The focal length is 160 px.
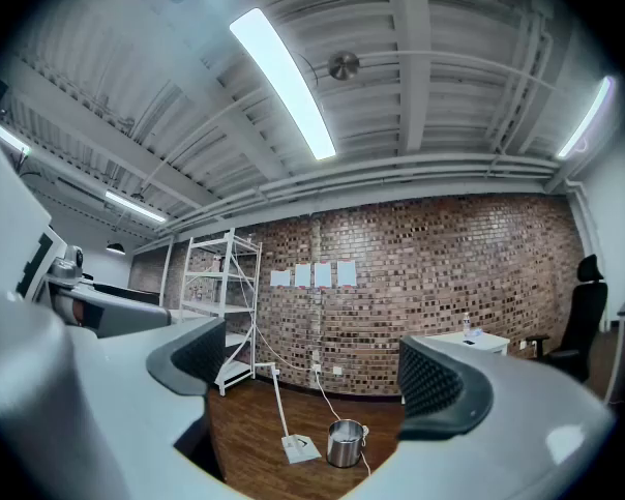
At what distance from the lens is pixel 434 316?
4.495 feet

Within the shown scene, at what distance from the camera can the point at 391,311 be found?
5.055 ft

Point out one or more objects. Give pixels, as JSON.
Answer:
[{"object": "can", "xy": [346, 443]}, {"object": "dustpan", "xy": [302, 447]}]

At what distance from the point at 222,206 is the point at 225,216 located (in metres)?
0.411

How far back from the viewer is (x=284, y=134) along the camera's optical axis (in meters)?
1.583

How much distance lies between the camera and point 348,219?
200.2cm

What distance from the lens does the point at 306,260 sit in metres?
2.032

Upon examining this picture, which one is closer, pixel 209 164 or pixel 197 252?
pixel 209 164

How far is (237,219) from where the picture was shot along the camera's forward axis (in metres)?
2.716

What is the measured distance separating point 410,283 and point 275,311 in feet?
5.483

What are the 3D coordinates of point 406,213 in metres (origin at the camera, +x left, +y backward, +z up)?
(-1.172, -1.774, 0.447)

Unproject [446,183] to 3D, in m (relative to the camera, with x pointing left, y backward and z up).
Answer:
(-1.829, -1.666, 0.886)

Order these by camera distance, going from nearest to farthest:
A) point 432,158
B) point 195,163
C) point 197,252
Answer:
point 432,158 < point 195,163 < point 197,252

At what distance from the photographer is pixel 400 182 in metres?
1.895

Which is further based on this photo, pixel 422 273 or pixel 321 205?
pixel 321 205

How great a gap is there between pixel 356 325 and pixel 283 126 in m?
2.392

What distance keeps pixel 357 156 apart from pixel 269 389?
3.239 m

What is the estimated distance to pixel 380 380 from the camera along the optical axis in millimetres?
1346
